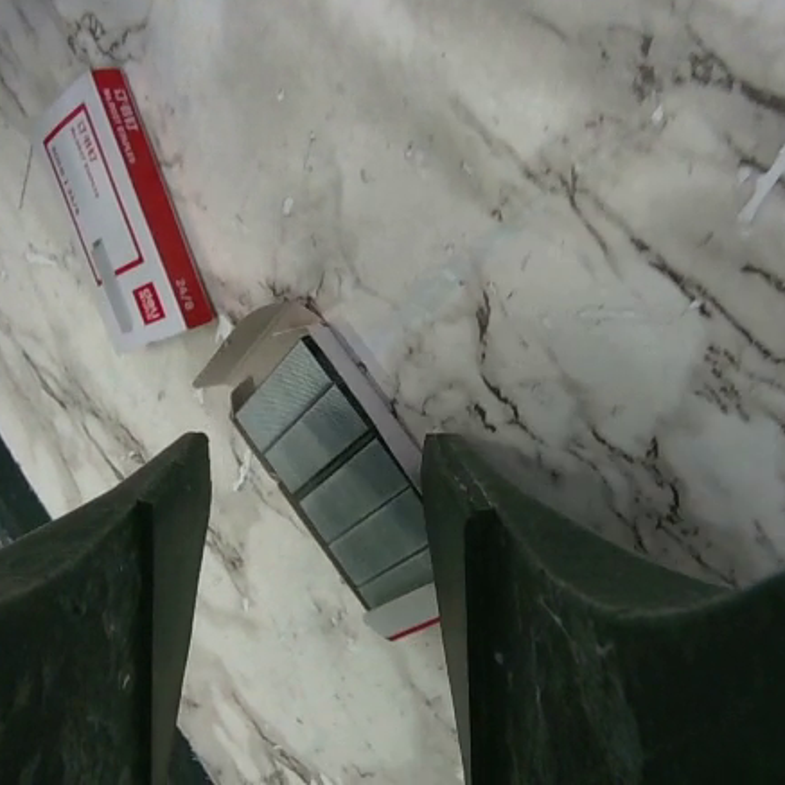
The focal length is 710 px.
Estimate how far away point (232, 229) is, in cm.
17.3
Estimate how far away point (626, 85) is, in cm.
10.6
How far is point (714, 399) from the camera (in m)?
0.113
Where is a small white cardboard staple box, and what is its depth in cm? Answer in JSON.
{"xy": [97, 148], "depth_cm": 17.9}
